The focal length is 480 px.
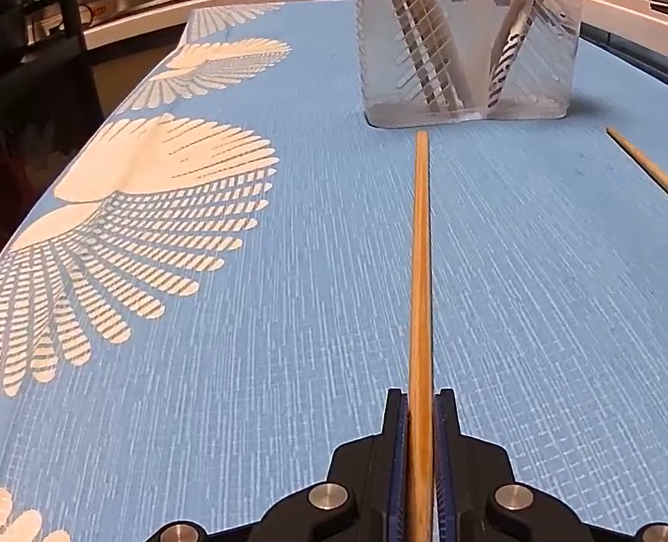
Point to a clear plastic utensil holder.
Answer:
(469, 9)

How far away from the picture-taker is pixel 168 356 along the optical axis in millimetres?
157

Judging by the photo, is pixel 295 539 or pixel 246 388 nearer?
pixel 295 539

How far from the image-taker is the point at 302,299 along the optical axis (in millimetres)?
172

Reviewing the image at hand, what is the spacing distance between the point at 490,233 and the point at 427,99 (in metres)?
0.132

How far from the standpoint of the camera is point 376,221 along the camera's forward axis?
8.11 inches

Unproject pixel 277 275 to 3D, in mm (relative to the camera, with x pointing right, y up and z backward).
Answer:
(-22, -2, -185)

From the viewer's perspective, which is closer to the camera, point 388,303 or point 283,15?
point 388,303

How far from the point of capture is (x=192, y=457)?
0.124 metres

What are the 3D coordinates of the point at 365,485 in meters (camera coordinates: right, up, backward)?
(0.005, -0.040, -0.084)

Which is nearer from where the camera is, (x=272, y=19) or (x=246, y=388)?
(x=246, y=388)

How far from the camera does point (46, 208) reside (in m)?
0.248

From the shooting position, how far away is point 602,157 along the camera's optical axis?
23.3cm

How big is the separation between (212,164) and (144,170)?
0.150 ft

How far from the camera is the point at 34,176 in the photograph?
0.790 metres

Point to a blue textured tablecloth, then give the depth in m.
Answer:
[577,283], 0.155 m

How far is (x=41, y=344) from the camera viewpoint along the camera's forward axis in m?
0.162

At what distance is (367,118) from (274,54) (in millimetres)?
234

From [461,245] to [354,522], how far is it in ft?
0.425
